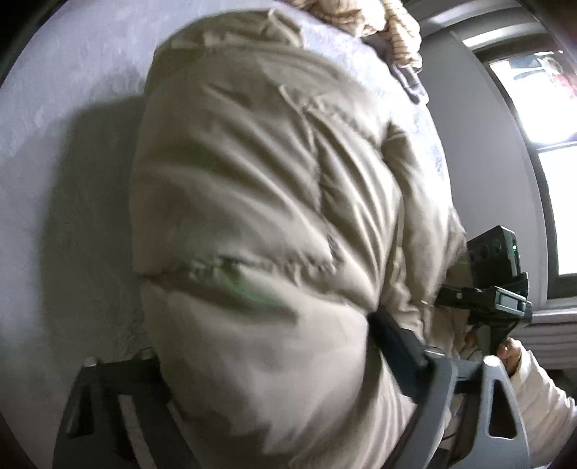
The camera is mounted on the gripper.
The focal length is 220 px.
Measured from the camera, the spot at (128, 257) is 4.6 inches away.
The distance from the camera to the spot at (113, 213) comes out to 4.5 inches.
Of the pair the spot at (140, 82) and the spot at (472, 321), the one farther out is the spot at (472, 321).
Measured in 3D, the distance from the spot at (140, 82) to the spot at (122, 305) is 7.0 inches.
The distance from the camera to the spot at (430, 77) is 26.7 inches.
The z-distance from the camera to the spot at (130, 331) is 4.4 inches.
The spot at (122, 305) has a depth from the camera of 4.4 inches.
